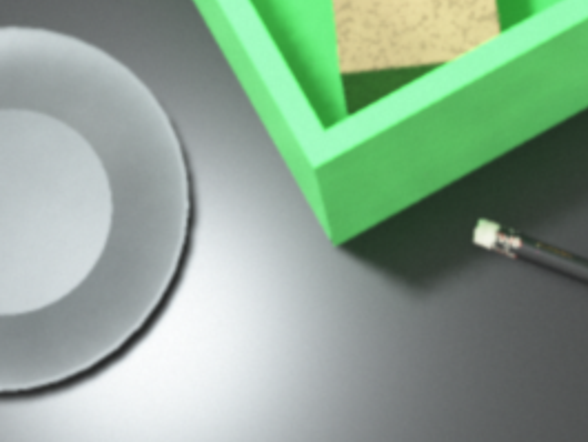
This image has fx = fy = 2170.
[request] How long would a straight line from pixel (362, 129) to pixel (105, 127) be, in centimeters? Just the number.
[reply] 22.4
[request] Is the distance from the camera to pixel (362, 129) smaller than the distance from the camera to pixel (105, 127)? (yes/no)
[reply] Yes.
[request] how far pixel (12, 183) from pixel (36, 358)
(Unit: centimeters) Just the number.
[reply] 10.1
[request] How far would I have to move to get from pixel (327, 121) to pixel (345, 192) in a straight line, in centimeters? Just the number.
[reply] 11.5
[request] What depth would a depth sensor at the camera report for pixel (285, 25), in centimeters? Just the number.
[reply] 119.8
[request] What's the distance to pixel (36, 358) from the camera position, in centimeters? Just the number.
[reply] 115.5
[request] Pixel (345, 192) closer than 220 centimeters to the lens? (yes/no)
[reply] Yes.
